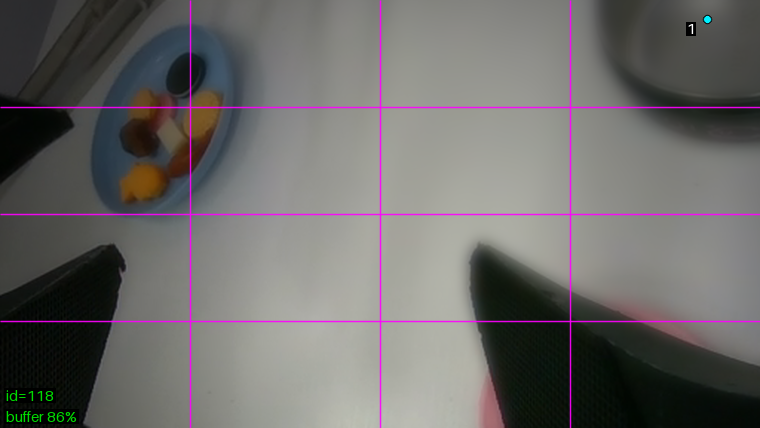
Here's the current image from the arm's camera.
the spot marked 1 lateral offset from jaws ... 8.7 in right
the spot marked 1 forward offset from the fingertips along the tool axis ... 7.1 in
